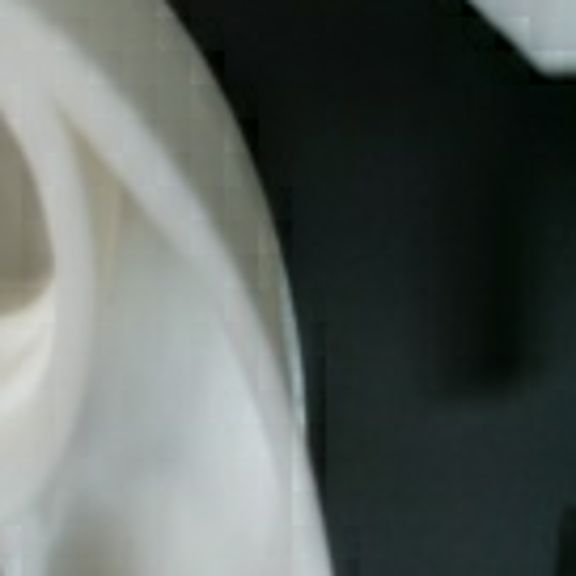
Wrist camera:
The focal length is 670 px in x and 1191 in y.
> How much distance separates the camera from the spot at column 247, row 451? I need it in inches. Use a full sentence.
The camera's distance to the spot at column 247, row 451 comes out to 4 in.
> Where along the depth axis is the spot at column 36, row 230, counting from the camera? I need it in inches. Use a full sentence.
By my estimate, the spot at column 36, row 230 is 3 in from the camera.
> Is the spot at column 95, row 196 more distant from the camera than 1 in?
yes
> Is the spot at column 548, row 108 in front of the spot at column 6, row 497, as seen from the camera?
no
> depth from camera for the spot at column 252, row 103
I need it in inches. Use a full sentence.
The spot at column 252, row 103 appears at a camera distance of 4 in.
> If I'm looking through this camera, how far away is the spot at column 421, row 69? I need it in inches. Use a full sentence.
The spot at column 421, row 69 lies at roughly 4 in from the camera.
